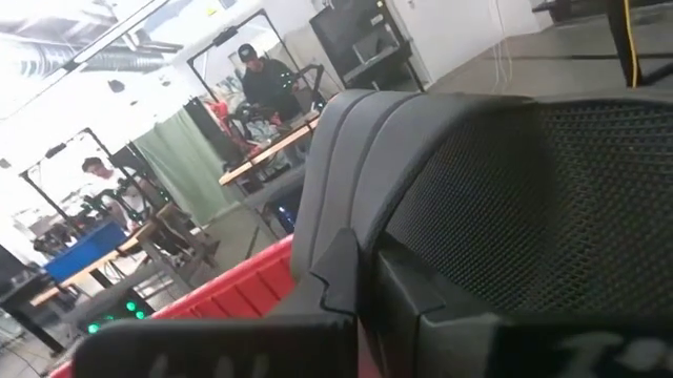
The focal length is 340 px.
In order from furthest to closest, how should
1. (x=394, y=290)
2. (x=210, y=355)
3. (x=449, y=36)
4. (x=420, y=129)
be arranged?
1. (x=449, y=36)
2. (x=420, y=129)
3. (x=394, y=290)
4. (x=210, y=355)

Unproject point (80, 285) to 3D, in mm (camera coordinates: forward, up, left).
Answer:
(3309, -943, 2484)

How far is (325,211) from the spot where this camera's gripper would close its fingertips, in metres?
0.031

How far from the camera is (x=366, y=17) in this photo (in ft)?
10.769

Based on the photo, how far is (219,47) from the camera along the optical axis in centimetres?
373.1

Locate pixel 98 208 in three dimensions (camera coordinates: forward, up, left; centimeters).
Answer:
(353.6, -20.9, 246.5)

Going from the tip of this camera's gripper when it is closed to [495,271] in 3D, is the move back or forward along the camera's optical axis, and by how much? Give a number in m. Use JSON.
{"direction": "forward", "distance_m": 0.026}

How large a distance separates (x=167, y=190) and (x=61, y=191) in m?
1.029

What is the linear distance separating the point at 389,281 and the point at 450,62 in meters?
4.402

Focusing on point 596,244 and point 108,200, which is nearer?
point 596,244

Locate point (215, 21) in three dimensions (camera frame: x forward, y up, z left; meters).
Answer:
(3.792, 1.857, 1.340)

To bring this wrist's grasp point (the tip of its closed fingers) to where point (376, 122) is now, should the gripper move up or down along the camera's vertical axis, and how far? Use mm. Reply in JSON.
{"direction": "up", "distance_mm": 41}

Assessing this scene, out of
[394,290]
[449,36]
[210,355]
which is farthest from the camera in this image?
[449,36]

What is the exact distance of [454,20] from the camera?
12.670ft

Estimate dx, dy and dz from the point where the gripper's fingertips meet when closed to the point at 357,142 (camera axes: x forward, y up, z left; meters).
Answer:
(0.012, 0.035, 0.003)

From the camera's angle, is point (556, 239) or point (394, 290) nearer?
point (394, 290)

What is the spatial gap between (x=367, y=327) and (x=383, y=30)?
11.861ft

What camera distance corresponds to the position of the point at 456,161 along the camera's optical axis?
134 millimetres

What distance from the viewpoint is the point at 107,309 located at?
10.663ft

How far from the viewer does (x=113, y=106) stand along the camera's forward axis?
3786 mm

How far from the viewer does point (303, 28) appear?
3629mm

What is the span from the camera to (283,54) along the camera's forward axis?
12.254ft

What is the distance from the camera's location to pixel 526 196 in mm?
126

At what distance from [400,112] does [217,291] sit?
0.334 m

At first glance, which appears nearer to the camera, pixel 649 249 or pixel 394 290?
pixel 394 290

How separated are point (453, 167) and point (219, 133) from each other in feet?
11.601

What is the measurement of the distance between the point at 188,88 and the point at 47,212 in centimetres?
193.7
